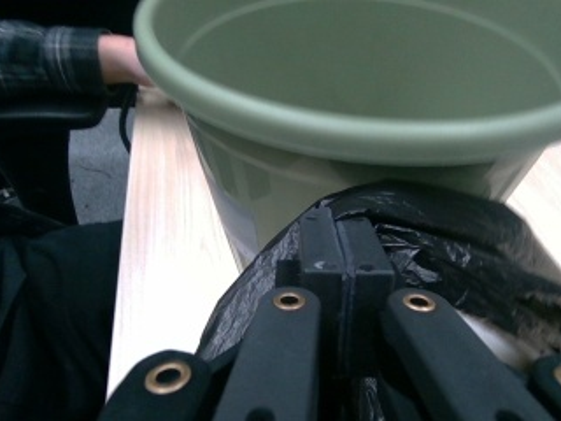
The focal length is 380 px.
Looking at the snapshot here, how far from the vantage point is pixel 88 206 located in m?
1.295

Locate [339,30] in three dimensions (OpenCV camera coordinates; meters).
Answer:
(0.043, -0.130, 0.274)

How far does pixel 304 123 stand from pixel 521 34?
0.597 ft

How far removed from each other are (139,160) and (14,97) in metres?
0.166

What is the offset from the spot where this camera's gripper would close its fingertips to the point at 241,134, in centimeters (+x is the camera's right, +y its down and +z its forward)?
(-2.5, -3.1, 1.0)

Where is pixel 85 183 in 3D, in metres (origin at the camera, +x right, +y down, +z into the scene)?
(-0.690, -0.096, 1.366)

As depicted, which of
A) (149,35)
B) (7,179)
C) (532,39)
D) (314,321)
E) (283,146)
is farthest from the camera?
(7,179)

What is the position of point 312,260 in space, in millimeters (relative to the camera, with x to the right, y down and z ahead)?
(7, 10, 79)

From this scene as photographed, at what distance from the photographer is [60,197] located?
55.1 cm

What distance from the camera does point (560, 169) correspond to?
386mm

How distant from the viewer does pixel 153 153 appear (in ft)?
1.337

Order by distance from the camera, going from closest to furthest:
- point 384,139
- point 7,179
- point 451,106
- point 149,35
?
point 384,139 < point 149,35 < point 451,106 < point 7,179

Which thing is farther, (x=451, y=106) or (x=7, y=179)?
(x=7, y=179)

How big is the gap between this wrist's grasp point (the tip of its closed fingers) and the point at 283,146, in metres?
0.029

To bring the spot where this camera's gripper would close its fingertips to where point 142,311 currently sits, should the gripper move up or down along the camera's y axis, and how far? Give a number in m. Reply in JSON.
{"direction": "down", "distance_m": 0.068}

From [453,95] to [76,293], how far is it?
0.383 metres

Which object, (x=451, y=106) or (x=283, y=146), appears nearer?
(x=283, y=146)

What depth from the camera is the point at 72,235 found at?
1.430 ft

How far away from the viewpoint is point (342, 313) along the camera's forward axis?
0.077 metres

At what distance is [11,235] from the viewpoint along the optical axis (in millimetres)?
430

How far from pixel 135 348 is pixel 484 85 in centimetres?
29.3

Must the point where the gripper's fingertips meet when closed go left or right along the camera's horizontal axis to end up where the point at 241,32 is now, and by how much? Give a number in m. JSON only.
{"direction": "left", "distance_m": 0.038}

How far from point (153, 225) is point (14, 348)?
0.490 feet

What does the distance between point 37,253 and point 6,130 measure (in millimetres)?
146

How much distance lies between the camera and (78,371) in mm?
359

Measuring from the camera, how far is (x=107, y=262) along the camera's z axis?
410mm
